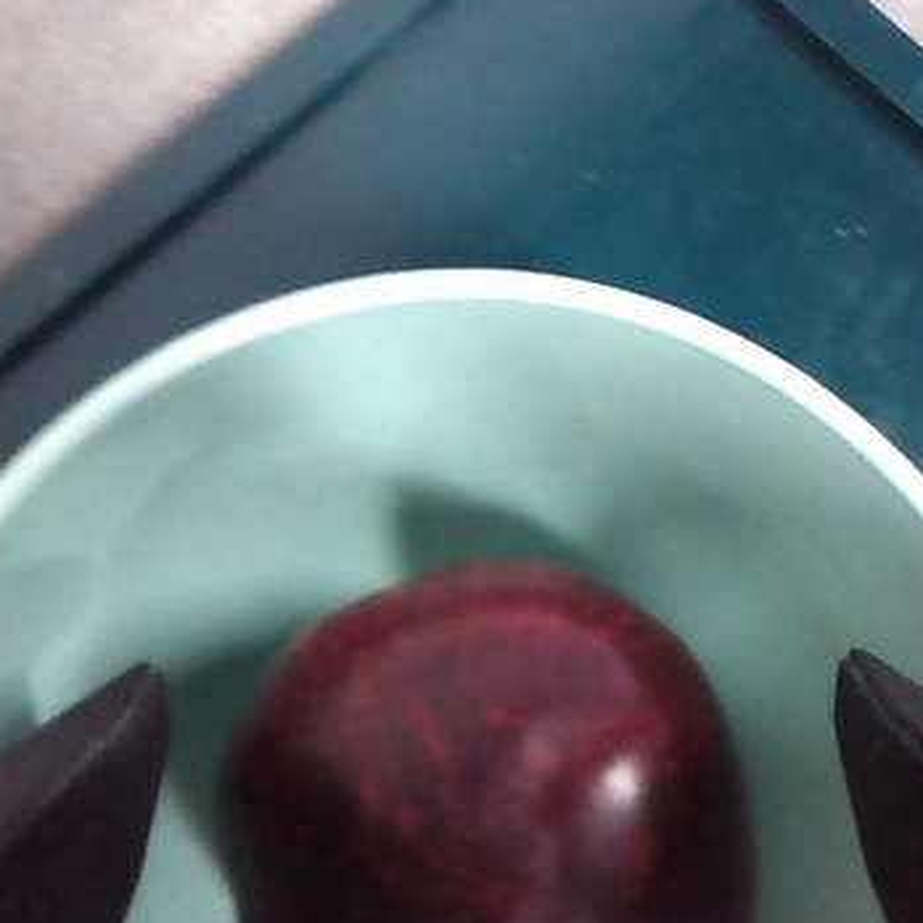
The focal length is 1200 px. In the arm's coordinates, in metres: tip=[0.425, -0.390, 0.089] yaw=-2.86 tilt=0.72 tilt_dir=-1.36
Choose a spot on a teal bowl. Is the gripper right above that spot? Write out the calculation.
Teal bowl: pixel (355, 435)
Spot straight below the gripper: (516, 692)
Error right in the image ~ -0.018 m
Error up in the image ~ 0.033 m
Image right, in the arm's axes = (cos(yaw), sin(yaw)) = (cos(-2.86), sin(-2.86)) = (-0.961, -0.278)
Image up, in the arm's axes = (-sin(yaw), cos(yaw)) = (0.278, -0.961)
Move = error right * image right + error up * image up = -0.018 * (-0.961, -0.278) + 0.033 * (0.278, -0.961) = (0.026, -0.027) m
New position = tip + move = (0.425, -0.390) + (0.026, -0.027) = (0.451, -0.417) m
Length of the move = sqrt(0.026**2 + (-0.027)**2) = 0.037 m
Lined up (within 0.02 m)? 0.037 >= 0.02, so no
